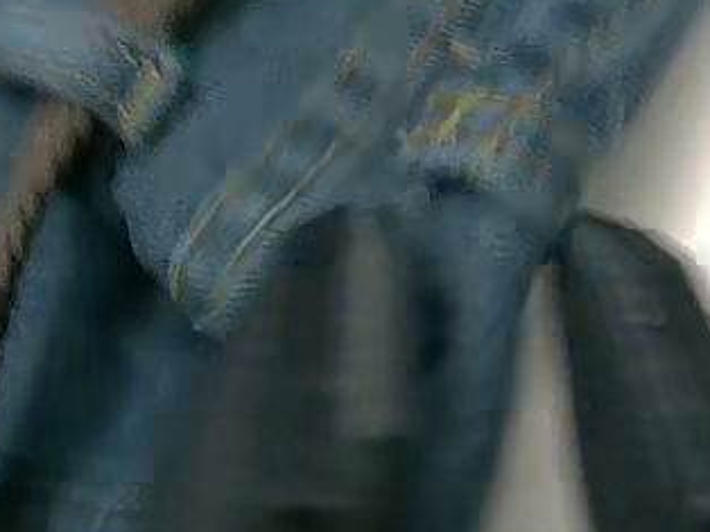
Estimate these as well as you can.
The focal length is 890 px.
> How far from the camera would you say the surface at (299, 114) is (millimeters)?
110 millimeters
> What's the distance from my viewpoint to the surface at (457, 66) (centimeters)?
10.6 centimeters
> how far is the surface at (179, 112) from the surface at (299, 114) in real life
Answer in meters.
0.015 meters
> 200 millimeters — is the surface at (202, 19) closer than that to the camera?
yes
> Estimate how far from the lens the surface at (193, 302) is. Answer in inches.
4.0 inches
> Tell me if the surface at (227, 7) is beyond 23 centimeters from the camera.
no
